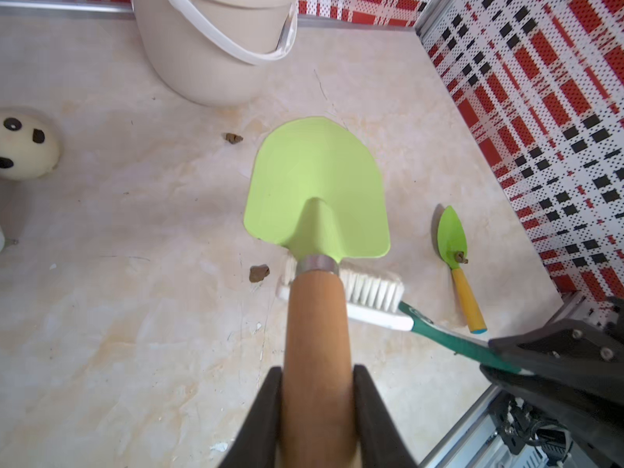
<question>Give me the direct distance from the surface at <436, 408> to the surface at <530, 305>. Reply in plain English.</question>
<answer>Straight-line distance, the surface at <436, 408> to the surface at <530, 305>: 0.311 m.</answer>
<question>Give me the direct distance from the surface at <337, 137> to the surface at <53, 91>. Reply in plain English.</question>
<answer>Straight-line distance, the surface at <337, 137> to the surface at <53, 91>: 0.393 m.</answer>
<question>Give me the direct distance from the surface at <88, 23> to the surface at <29, 318>. Reply in plain English.</question>
<answer>Straight-line distance, the surface at <88, 23> to the surface at <29, 318>: 0.368 m.</answer>
